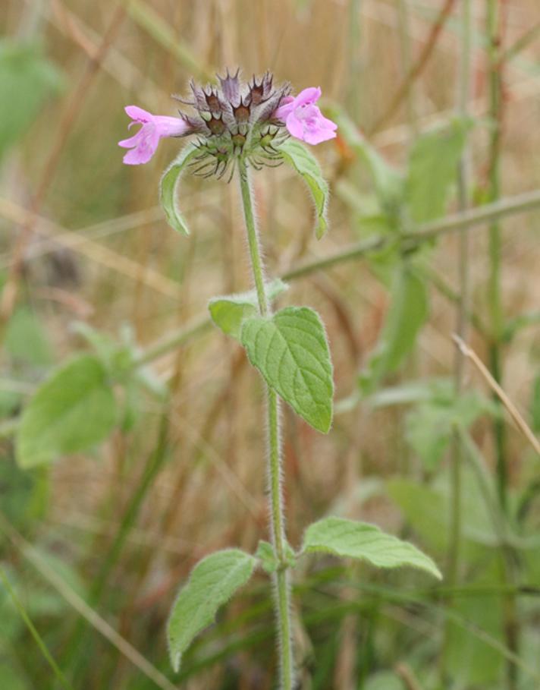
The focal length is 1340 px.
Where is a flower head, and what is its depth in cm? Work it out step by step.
Location: (232, 124)
Edges: (118, 142), (331, 121)
Apparent size = sqrt((331 - 118)^2 + (142 - 121)^2) = 214 px
Physical size: about 4.7 cm
Depth = focal length * physical size / apparent size = 1340 * 4.7 / 214 = 29.4 cm
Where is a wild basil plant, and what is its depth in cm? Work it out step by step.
Location: (265, 335)
Edges: (238, 76), (293, 686)
Apparent size = sqrt((293 - 238)^2 + (686 - 76)^2) = 612 px
Physical size: about 13.5 cm
Depth = focal length * physical size / apparent size = 1340 * 13.5 / 612 = 29.6 cm
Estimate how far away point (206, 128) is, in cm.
29.3
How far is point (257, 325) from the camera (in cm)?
29.6
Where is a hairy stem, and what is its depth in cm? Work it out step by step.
Location: (272, 454)
Edges: (242, 162), (291, 689)
Apparent size = sqrt((291 - 242)^2 + (689 - 162)^2) = 529 px
Physical size: about 12.1 cm
Depth = focal length * physical size / apparent size = 1340 * 12.1 / 529 = 30.7 cm
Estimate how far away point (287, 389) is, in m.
0.285
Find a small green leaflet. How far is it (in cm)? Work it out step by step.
Location: (364, 545)
Edges: (306, 530), (438, 569)
Apparent size = sqrt((438 - 306)^2 + (569 - 530)^2) = 138 px
Physical size: about 3.2 cm
Depth = focal length * physical size / apparent size = 1340 * 3.2 / 138 = 31.1 cm
